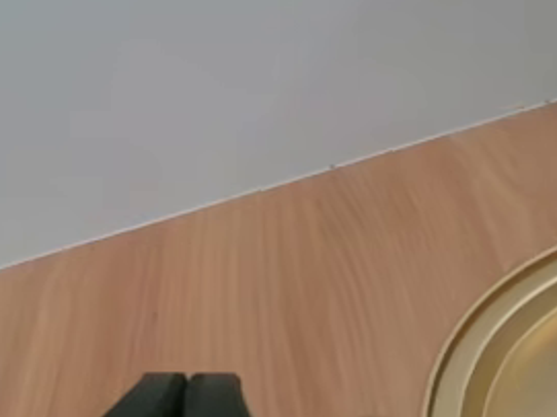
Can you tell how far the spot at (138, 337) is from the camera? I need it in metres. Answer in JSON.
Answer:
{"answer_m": 0.443}
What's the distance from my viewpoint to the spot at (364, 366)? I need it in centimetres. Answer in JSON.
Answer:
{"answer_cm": 37.5}
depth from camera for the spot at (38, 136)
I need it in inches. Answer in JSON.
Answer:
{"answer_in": 19.3}
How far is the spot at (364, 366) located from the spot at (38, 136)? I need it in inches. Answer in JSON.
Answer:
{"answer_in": 9.9}
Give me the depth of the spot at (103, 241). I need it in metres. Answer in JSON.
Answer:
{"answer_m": 0.529}
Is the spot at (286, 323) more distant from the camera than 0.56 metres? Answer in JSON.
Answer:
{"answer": false}
